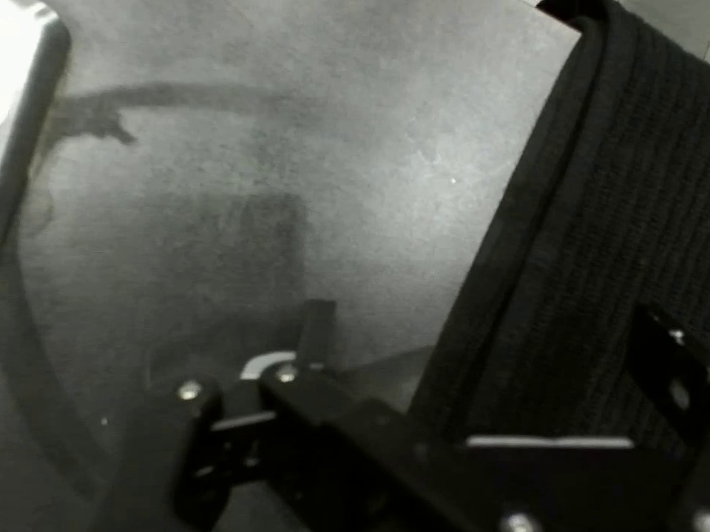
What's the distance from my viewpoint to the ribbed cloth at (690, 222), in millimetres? The ribbed cloth at (690, 222) sits about 173 mm away.
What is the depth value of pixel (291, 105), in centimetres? Approximately 15.8 cm.
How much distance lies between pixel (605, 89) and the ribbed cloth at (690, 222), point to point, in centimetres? It's about 5.3 cm.
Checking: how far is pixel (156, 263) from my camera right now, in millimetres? Looks like 155 mm.
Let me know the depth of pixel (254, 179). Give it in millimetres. About 158 mm from the camera.
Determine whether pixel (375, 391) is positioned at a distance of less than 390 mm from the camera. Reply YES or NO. YES
